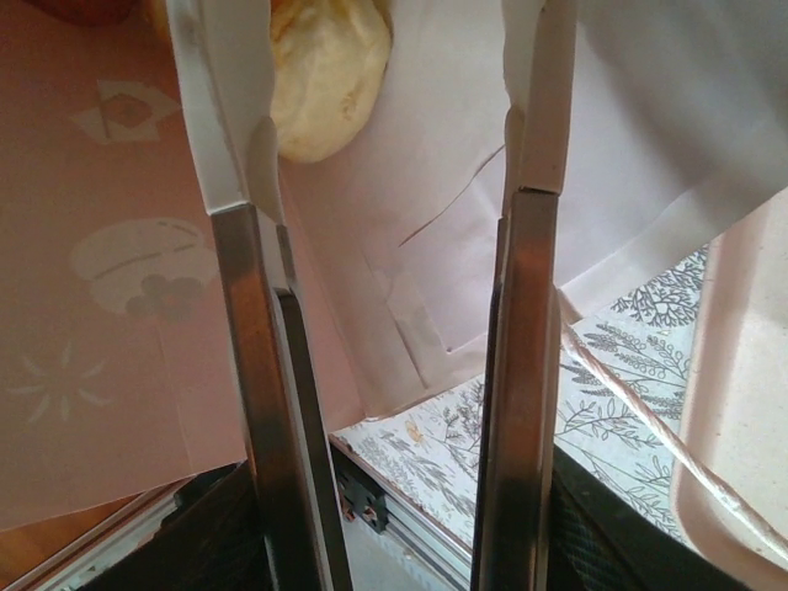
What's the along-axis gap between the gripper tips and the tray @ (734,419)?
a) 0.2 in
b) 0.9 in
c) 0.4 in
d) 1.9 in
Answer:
d)
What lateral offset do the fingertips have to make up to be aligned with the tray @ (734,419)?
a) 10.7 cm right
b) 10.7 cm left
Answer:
a)
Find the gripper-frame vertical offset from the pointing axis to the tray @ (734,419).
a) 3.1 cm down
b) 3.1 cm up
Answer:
a)
